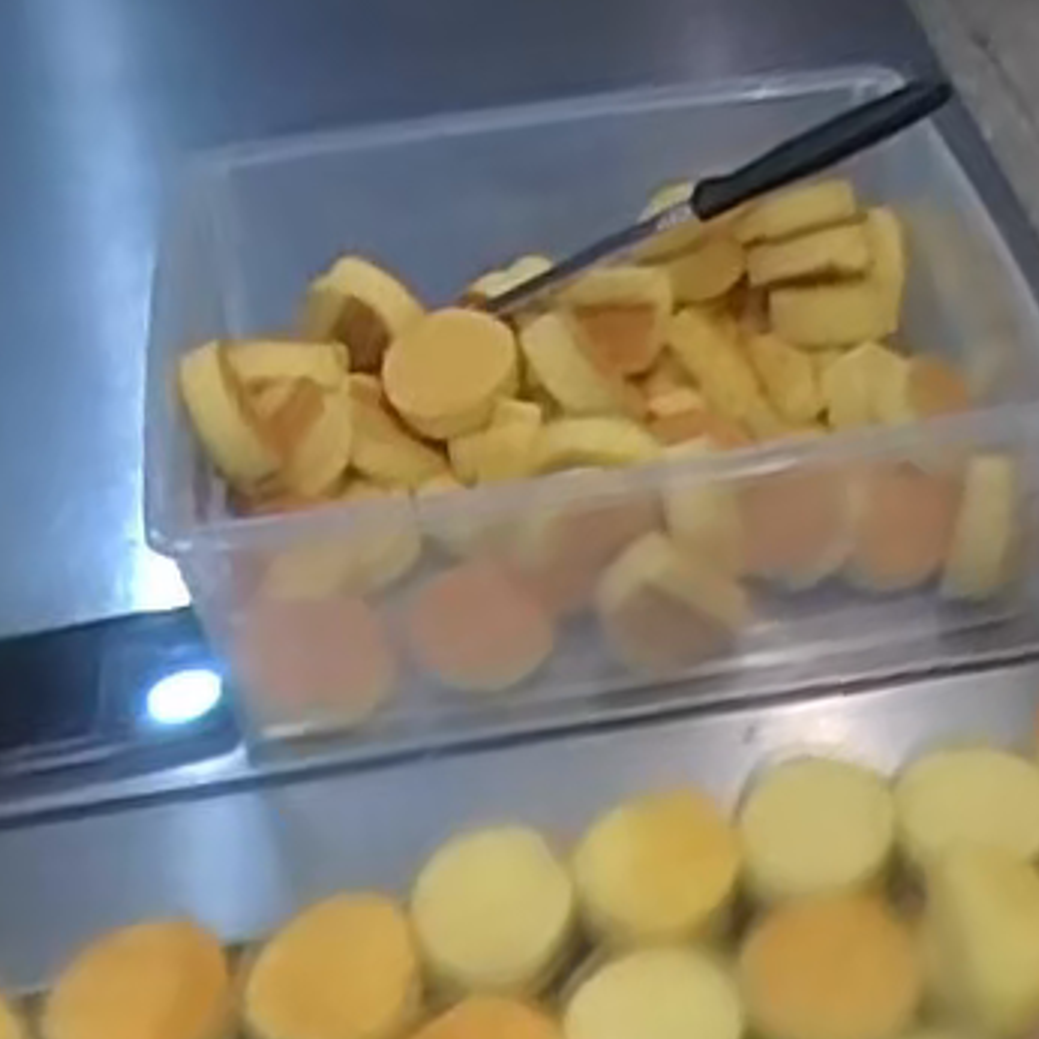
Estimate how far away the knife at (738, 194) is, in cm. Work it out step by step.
Edges: (484, 311), (951, 84)
True size parallel to the image plane ≈ 24.4 cm
Apparent size = sqrt((951 - 484)^2 + (311 - 84)^2) = 519 px
Focal length ≈ 1860 px
Distance = focal length * true size / apparent size = 1860 * 24.4 / 519 = 87.4 cm
